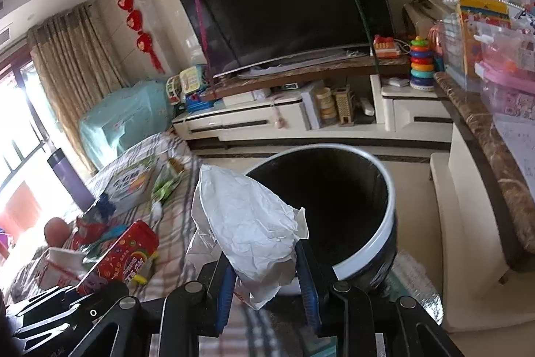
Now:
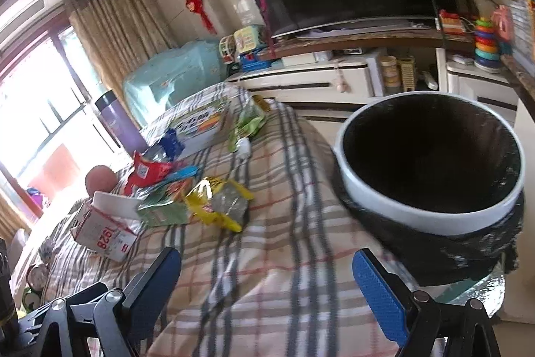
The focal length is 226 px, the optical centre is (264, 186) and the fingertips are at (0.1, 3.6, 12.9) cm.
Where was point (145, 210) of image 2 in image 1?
[87, 264]
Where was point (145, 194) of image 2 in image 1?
[87, 250]
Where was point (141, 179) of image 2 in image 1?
[83, 238]
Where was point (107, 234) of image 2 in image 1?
[61, 282]
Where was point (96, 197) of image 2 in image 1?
[50, 252]
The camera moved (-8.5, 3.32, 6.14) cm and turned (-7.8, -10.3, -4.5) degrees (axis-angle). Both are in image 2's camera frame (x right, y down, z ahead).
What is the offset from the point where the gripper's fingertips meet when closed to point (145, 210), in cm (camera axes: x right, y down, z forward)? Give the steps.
Match in image 1: (87, 264)
Lens distortion: too large to triangulate
Depth by eye ≈ 25.6 cm
Right of the camera ≈ -15.0 cm
Down from the camera ≈ 3.1 cm
From the fingertips = (right, down, depth) - fingertips = (-15.0, 3.1, 25.6) - (0.1, 3.6, 12.9) = (-15.1, -0.5, 12.7) cm
Is that point where the fingertips would close? no
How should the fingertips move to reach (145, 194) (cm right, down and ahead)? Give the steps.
Match in image 1: (87, 250)
Lens distortion: too large to triangulate
Depth by eye ≈ 27.9 cm
Right of the camera ≈ -16.3 cm
Down from the camera ≈ 1.1 cm
From the fingertips = (right, down, depth) - fingertips = (-16.3, 1.1, 27.9) - (0.1, 3.6, 12.9) = (-16.4, -2.5, 15.0) cm
Is that point where the fingertips would close? no
